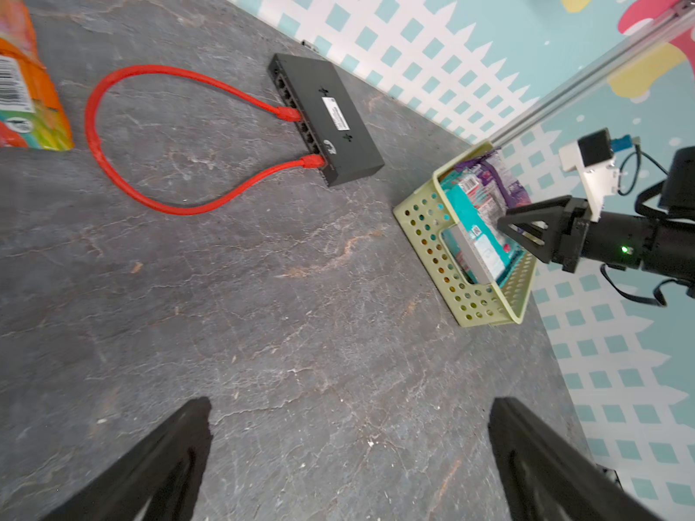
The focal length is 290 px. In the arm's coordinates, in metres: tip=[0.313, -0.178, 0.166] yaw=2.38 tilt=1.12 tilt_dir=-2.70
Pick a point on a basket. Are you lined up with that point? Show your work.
Basket: at (480, 305)
Going straight down, the gripper lands at: (213, 425)
Offset right in the picture ≈ 0.298 m
Offset up in the picture ≈ 0.134 m
Picture right, in the arm's axes = (cos(yaw), sin(yaw)) = (cos(2.38), sin(2.38)) = (-0.724, 0.690)
Picture up, in the arm's axes = (-sin(yaw), cos(yaw)) = (-0.690, -0.724)
Move = offset right × picture right + offset up × picture up = 0.298 × (-0.724, 0.690) + 0.134 × (-0.690, -0.724) = (-0.308, 0.109) m
New position = tip + move = (0.313, -0.178) + (-0.308, 0.109) = (0.005, -0.069) m
Distance to move = √((-0.308)² + 0.109²) = 0.327 m
Lined up (within 0.02 m)? 0.327 ≥ 0.02, so no
